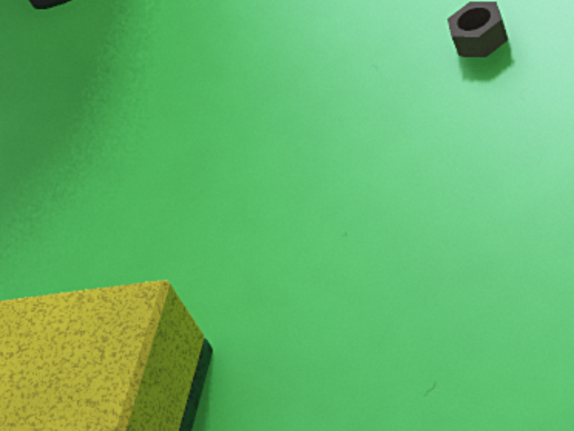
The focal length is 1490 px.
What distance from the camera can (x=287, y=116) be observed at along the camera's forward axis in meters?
0.56

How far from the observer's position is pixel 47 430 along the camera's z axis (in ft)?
1.44

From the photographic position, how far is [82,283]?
537mm

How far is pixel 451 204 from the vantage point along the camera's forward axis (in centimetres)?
49.3

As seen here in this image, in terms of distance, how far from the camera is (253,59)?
0.59 metres

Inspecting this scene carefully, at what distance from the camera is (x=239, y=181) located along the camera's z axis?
54.3 cm

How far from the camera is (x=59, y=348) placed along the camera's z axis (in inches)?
18.17
